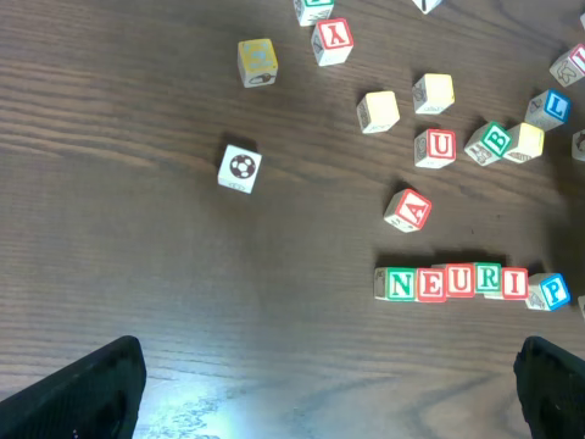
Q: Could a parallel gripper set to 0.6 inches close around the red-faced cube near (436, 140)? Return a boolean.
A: False
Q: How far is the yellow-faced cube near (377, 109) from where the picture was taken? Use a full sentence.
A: The distance between the camera and the yellow-faced cube near (377, 109) comes out to 14.8 inches.
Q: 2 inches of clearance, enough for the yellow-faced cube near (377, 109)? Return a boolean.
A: True
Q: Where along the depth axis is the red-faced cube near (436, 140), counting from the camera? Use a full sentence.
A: As far as I can tell, the red-faced cube near (436, 140) is 15.3 inches from the camera.
